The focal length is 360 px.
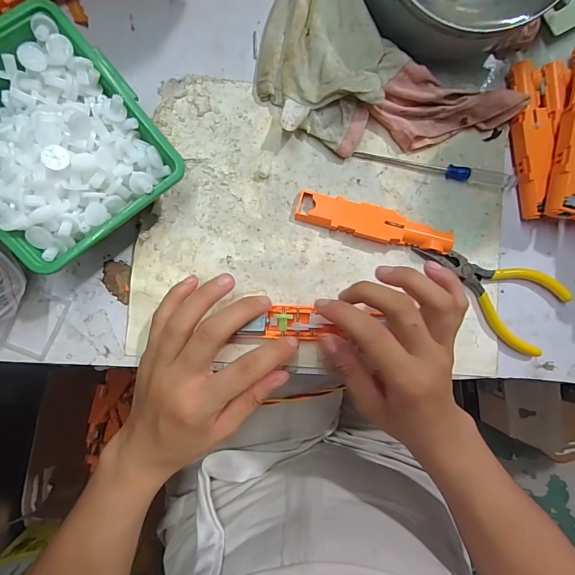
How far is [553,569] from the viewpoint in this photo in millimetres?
255

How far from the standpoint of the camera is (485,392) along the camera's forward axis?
835mm

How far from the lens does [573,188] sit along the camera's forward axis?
252 millimetres

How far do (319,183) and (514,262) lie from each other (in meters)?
0.167

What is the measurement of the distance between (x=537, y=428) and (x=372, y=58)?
2.443 feet

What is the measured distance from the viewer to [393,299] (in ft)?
0.700

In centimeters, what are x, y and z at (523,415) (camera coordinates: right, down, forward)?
(47.2, 25.7, 72.1)

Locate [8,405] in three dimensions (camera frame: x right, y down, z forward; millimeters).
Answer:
(-655, 278, 873)

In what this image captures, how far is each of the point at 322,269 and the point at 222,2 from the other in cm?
21.8

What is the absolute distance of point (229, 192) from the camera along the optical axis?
27.1 cm

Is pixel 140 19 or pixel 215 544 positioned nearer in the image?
pixel 140 19

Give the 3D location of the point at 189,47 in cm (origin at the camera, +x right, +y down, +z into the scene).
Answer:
(-7.3, -18.0, 27.4)

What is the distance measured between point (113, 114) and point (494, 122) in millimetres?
274

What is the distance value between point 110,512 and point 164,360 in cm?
11.7

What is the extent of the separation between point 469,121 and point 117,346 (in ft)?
1.028

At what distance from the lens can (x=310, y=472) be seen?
0.337 m

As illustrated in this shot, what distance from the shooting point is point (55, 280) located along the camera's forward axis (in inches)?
10.23

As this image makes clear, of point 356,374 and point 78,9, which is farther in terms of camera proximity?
point 78,9

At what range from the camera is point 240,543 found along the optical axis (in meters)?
0.311

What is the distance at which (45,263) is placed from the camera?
0.216 metres

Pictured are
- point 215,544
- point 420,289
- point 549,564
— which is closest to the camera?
point 420,289

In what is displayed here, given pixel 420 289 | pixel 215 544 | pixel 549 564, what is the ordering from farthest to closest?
pixel 215 544 > pixel 549 564 > pixel 420 289
